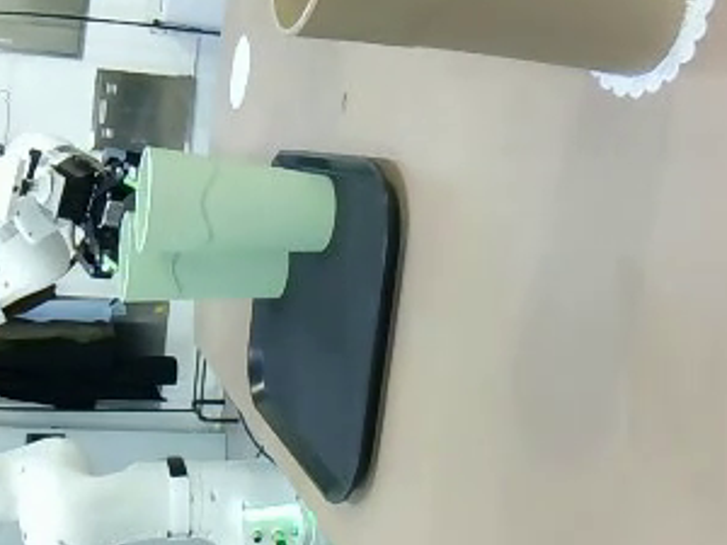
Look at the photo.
### Could you estimate how far the spot at pixel (x=602, y=364) is from the camera? I need it in centimeters. Roughly is fine. Don't use digits.
Thirty-nine centimetres.

### Estimate depth: the spot at pixel (x=352, y=194). I need it in centimeters. Roughly is fine. Don't use digits.
Sixty-eight centimetres.

### What's the z-distance of the spot at pixel (x=648, y=475) from the camera? I need it in centimeters. Roughly is fine. Don't use digits.
Thirty-five centimetres.

### Depth to the spot at pixel (x=362, y=340), please. I need it in centimeters. Roughly is fine. Don't use digits.
Sixty-four centimetres.

### quick q: the spot at pixel (x=582, y=127) under 80 centimetres from the cam?
Yes.

### Depth to the spot at pixel (x=514, y=105), please. I need it in centimeters. Roughly is fine. Don't use digits.
Forty-eight centimetres.

### How far does the camera sit from the spot at pixel (x=507, y=485)? I need it in centimeters. Roughly is fine. Don't use digits.
Forty-five centimetres.

### Judging from the image, how far is the spot at pixel (x=582, y=127) from the spot at pixel (x=352, y=194)? I need it in centimeters. Roughly is fine. Don't use digits.
Twenty-nine centimetres.

